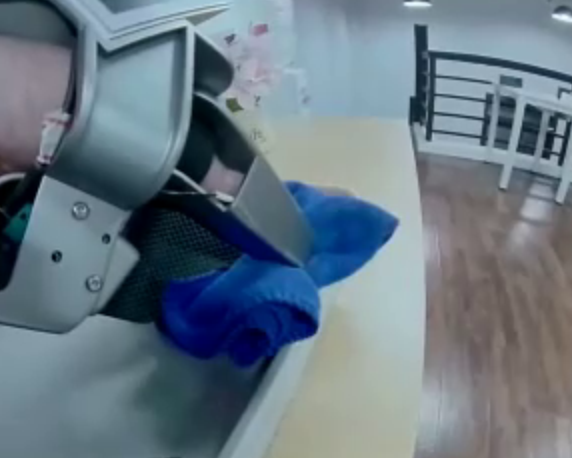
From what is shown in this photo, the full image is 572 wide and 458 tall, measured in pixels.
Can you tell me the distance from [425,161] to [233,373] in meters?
3.184

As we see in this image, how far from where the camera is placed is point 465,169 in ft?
9.108

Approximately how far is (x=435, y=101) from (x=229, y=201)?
3.688m

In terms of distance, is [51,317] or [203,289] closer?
[51,317]

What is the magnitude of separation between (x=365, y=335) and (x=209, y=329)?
0.097 metres

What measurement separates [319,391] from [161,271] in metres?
0.102

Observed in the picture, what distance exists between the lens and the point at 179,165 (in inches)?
4.79

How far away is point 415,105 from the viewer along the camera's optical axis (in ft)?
12.830

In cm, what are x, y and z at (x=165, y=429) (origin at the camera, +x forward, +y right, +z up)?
(10.8, -5.3, -9.0)

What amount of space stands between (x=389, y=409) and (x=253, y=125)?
46.0 centimetres

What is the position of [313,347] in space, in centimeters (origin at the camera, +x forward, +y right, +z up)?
(16.7, 1.8, -6.7)

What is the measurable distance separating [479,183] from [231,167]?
2.896 metres

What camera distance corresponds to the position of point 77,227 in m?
0.091

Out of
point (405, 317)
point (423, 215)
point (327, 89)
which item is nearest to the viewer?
point (405, 317)

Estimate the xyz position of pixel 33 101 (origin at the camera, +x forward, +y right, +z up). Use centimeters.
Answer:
(8.2, -8.1, 5.0)

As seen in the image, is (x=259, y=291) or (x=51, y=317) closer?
(x=51, y=317)

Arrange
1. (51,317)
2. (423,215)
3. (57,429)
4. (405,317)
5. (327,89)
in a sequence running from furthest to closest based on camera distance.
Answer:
(327,89) > (423,215) > (405,317) > (57,429) > (51,317)

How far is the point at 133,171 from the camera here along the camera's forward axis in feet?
0.313

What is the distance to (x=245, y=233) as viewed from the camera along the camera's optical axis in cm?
13.8

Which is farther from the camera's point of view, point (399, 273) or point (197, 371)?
point (399, 273)

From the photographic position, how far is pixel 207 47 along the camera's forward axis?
0.118m

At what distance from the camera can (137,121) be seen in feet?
0.307

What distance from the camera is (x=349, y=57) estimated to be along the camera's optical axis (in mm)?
4083
